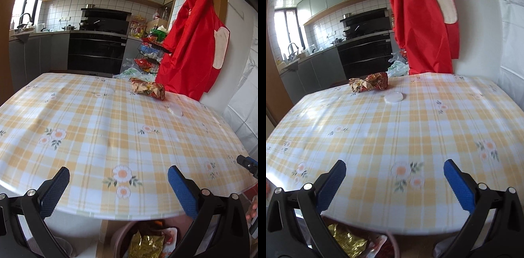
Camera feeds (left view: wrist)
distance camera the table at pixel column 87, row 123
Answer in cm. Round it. 31
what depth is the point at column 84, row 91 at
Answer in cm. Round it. 43
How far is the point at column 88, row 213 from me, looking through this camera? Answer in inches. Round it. 6
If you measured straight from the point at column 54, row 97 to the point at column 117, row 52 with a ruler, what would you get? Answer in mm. 1685
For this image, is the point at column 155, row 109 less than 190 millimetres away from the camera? No.
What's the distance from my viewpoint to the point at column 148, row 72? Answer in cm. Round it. 131
